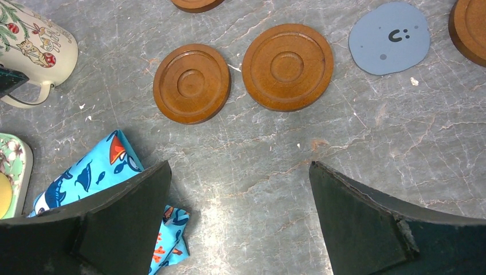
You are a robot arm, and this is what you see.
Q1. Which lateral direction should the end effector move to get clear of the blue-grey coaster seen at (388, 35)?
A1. left

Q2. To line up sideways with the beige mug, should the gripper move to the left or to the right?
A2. left

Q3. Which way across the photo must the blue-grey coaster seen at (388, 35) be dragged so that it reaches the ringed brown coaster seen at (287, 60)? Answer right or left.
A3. left

